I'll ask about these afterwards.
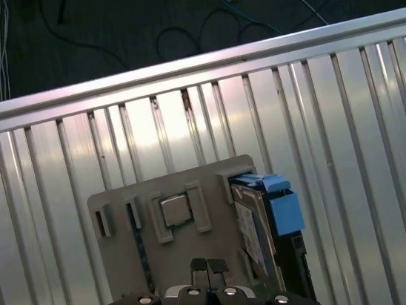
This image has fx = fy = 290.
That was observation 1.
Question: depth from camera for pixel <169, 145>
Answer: 0.366 meters

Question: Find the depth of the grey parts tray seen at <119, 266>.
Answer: 0.344 meters

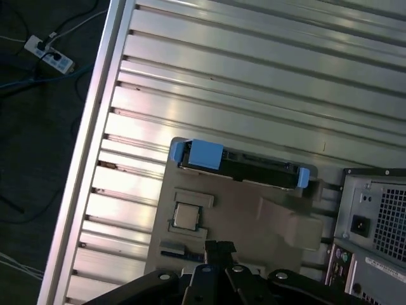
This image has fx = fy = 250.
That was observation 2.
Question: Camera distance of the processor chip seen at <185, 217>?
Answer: 0.347 meters

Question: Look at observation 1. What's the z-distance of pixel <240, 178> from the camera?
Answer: 0.307 meters

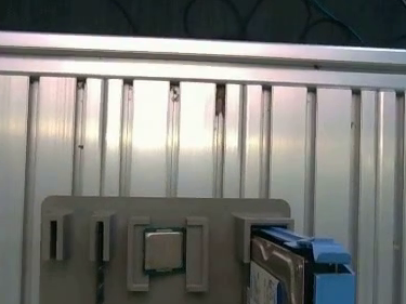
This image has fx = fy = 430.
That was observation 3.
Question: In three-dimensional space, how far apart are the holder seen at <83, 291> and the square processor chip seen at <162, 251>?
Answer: 0.075 meters

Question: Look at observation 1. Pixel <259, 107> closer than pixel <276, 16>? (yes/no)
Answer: Yes

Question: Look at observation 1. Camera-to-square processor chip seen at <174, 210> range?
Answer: 0.344 meters

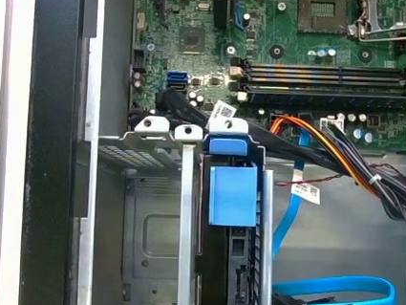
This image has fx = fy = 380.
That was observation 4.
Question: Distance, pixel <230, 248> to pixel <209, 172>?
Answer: 0.036 meters

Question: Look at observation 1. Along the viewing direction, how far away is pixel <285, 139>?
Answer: 0.379 meters

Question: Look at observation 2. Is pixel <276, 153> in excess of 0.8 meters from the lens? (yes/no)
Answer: No

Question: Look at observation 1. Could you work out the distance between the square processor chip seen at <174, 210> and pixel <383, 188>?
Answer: 0.270 meters

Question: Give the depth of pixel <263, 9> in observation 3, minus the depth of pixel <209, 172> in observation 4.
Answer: 1.105 meters

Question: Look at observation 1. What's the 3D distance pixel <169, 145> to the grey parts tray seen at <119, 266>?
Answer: 0.158 meters

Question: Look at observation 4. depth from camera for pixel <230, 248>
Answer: 0.170 meters

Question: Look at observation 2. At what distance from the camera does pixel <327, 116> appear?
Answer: 0.376 meters

